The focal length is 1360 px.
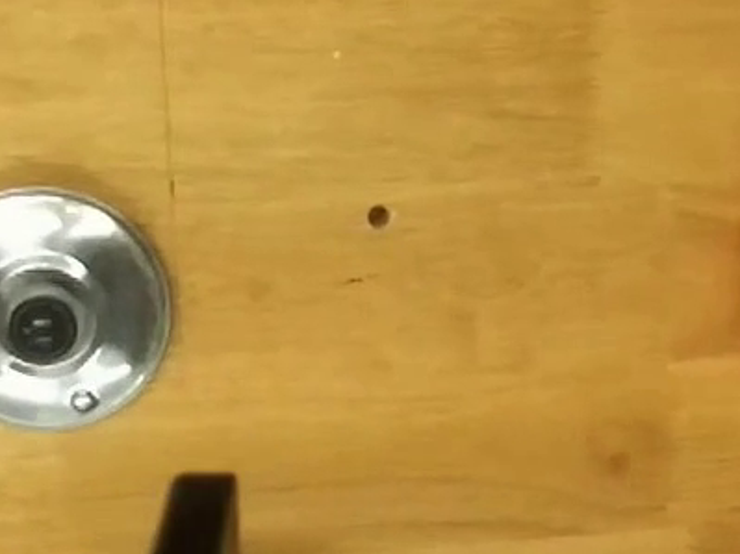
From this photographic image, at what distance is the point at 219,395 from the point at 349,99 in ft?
0.418

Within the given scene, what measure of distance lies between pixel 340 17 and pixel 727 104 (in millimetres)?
157

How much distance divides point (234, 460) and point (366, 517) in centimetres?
6.1

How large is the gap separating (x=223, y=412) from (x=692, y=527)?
0.210 meters

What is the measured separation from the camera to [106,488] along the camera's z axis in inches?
21.38

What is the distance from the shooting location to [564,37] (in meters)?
0.527

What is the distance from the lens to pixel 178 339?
20.99 inches

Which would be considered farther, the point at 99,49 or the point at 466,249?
the point at 466,249

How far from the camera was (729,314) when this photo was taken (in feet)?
1.847

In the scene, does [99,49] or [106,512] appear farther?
[106,512]

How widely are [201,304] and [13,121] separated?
0.320ft

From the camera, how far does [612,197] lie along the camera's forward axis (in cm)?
54.4

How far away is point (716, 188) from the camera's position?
550 millimetres

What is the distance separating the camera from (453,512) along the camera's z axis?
1.861 ft

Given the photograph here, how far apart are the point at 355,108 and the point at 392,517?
17.0cm

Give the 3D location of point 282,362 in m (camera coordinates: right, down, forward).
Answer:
(-0.035, 0.034, 0.541)

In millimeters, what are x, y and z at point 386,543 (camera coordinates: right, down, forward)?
(7, 113, 566)

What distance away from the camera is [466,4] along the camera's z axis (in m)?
0.519

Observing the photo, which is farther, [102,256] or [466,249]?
[466,249]

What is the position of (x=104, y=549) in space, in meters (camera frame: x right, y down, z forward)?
(-0.108, 0.112, 0.549)

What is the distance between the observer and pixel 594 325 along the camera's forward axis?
1.825 feet
